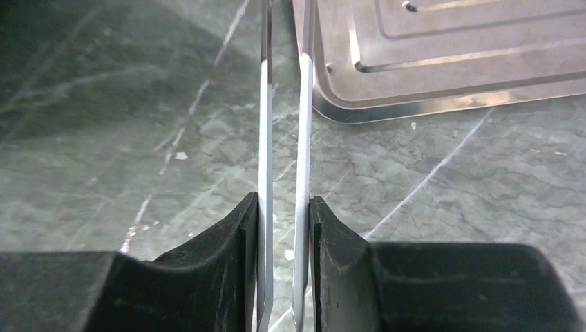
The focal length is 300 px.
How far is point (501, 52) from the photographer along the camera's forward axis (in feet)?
0.733

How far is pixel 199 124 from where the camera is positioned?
234 mm

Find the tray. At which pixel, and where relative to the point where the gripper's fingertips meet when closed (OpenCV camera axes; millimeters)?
(449,55), offset (120, -101, 77)

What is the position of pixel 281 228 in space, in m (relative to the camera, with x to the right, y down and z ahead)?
(-0.012, 0.047, 0.219)

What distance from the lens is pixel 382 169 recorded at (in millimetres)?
219

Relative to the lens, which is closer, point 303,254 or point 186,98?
point 303,254

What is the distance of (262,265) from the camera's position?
0.130m

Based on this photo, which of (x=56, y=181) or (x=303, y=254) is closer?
(x=303, y=254)

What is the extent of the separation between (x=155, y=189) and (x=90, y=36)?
14.6 centimetres

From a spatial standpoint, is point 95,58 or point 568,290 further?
point 95,58

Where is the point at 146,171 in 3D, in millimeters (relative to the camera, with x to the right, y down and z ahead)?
(-119, 6, 233)

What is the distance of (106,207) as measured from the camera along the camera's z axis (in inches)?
9.10

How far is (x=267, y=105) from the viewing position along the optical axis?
0.524 feet

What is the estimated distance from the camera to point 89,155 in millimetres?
238

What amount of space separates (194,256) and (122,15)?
0.264m

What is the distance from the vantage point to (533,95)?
0.681 ft

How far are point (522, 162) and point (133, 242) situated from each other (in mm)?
292

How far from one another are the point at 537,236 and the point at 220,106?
248 mm
